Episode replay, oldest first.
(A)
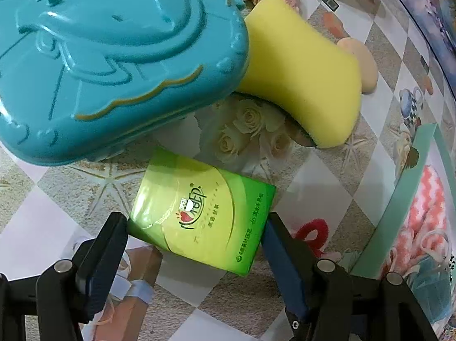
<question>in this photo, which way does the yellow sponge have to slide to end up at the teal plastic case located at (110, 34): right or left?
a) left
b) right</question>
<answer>a</answer>
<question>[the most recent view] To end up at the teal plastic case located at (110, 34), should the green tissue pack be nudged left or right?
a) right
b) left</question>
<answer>b</answer>
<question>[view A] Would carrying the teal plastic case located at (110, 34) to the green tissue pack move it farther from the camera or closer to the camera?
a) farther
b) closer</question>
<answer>a</answer>
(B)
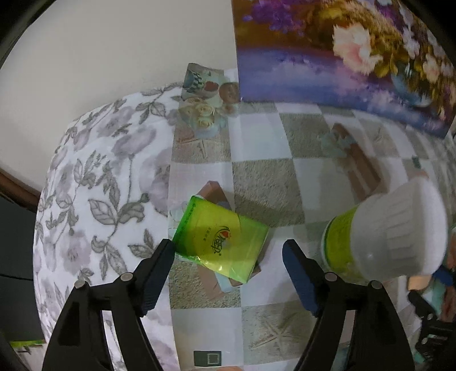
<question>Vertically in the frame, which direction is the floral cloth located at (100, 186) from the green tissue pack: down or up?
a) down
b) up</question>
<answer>b</answer>
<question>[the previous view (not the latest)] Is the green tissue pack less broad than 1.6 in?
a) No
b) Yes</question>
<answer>a</answer>
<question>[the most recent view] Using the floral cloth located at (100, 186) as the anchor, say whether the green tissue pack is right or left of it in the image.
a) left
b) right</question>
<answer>b</answer>
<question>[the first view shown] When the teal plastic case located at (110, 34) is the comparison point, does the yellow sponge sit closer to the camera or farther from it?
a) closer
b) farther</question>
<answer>b</answer>
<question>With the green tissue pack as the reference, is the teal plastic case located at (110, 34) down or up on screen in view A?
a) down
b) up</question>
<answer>b</answer>
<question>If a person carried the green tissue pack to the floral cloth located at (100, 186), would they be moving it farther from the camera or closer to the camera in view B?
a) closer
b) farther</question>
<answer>b</answer>
